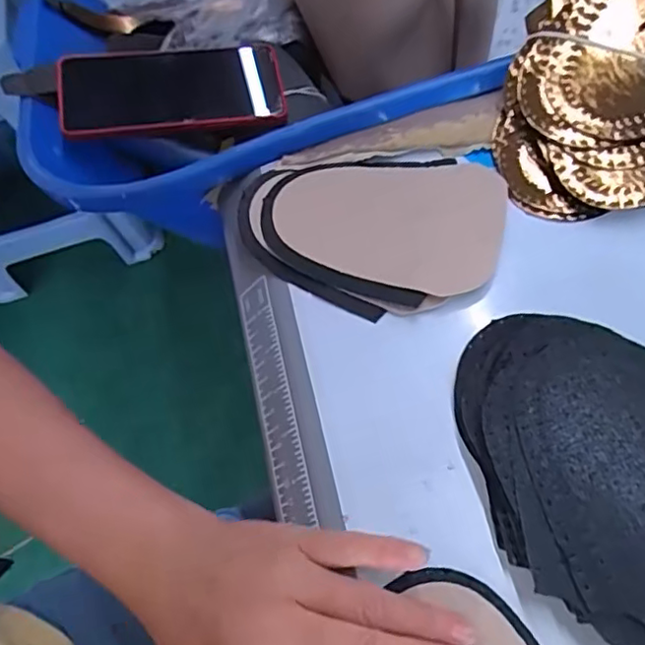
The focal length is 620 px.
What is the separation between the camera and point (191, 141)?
508 mm

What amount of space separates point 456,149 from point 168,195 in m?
0.182

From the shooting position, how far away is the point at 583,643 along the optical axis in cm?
24.5

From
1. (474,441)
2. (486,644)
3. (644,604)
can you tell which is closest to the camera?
(644,604)

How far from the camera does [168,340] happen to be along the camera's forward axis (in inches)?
56.13

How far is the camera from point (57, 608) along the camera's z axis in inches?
16.88

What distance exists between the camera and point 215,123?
0.480 metres

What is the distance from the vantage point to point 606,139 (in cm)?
33.1

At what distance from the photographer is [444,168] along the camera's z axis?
366 millimetres

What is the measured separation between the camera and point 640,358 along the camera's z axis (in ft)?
0.887

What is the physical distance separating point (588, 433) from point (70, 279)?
1.258 m

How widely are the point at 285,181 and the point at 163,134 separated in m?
0.159

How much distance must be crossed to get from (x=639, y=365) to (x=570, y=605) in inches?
4.28

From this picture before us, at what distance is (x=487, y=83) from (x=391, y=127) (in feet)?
0.217

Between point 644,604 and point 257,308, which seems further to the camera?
point 257,308

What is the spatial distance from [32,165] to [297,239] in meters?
0.215

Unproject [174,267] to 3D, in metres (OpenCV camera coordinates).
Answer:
(-0.313, -0.117, 1.365)

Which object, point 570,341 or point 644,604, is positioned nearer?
point 644,604

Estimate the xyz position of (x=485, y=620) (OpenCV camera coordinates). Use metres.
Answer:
(0.069, 0.126, 0.249)

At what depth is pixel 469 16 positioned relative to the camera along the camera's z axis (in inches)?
18.59

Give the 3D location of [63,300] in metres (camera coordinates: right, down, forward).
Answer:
(-0.540, -0.043, 1.352)

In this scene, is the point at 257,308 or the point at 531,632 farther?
the point at 257,308

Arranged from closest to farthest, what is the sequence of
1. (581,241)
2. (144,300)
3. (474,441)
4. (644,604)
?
(644,604), (474,441), (581,241), (144,300)
